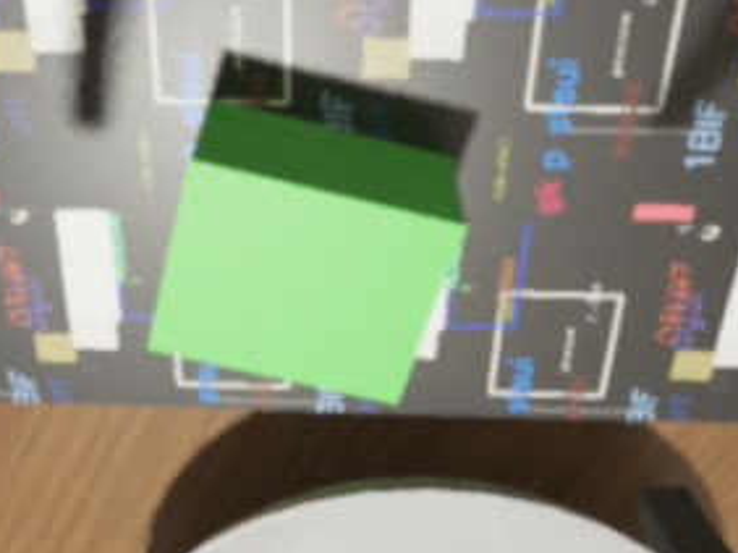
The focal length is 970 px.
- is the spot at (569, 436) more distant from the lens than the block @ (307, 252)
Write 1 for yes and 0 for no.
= 1
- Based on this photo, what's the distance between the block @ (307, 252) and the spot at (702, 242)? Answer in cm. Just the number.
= 9.4
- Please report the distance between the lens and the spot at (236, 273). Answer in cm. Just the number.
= 19.4
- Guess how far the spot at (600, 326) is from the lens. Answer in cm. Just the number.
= 23.9
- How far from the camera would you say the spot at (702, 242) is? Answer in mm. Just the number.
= 226
